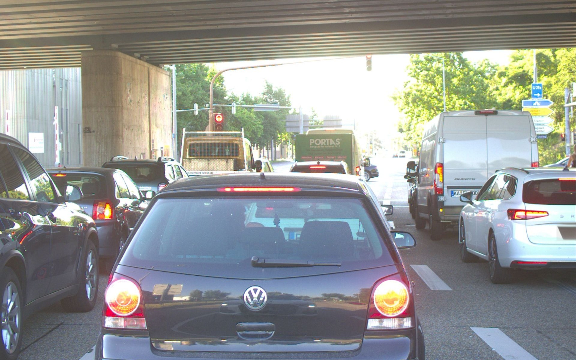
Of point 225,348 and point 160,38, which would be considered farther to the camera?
point 160,38

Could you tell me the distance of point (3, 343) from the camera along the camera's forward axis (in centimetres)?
716

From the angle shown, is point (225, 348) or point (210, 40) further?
point (210, 40)

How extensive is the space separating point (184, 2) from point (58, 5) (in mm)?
2907

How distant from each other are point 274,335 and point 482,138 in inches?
613

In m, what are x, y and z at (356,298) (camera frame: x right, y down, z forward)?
(0.32, 0.56, 4.74)

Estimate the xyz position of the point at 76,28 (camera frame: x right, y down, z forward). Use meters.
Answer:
(-5.61, -3.93, 27.47)

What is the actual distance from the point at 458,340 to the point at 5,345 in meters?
3.90

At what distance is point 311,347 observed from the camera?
463 centimetres

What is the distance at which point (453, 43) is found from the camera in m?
33.5

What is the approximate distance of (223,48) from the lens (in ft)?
110

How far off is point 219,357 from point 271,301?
343mm

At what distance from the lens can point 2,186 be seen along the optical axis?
7488mm

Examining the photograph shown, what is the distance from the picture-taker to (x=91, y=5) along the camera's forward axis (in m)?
23.1

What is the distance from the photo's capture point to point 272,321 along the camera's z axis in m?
4.61

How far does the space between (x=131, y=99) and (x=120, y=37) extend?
6.33ft

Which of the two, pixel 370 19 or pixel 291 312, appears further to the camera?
pixel 370 19

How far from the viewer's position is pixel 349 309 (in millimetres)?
4691

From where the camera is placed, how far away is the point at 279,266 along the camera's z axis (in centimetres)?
467

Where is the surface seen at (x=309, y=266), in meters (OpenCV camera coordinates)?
(0.11, 0.41, 4.75)

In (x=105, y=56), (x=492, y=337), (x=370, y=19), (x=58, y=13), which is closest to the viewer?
(x=492, y=337)

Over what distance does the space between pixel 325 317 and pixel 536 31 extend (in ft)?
88.4

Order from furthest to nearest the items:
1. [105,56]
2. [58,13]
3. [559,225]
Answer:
[105,56], [58,13], [559,225]
